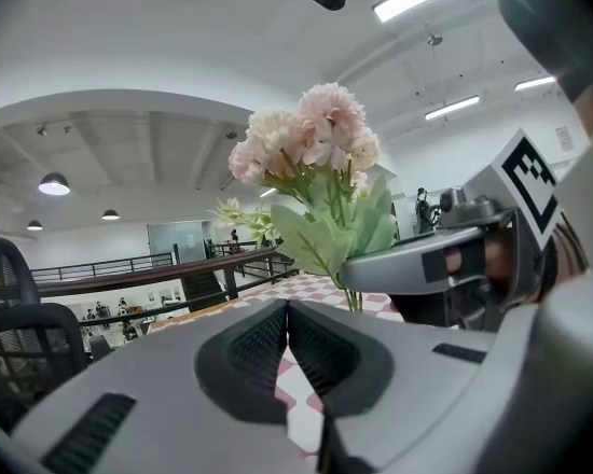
Along the camera's viewing axis, the spot at 384,105 is 3.33 metres out.
The camera's distance to the spot at 155,125 comes out to 2.30 metres.
In this image, the spot at 220,276 is behind the spot at 183,182 by roughly 1.12 metres.
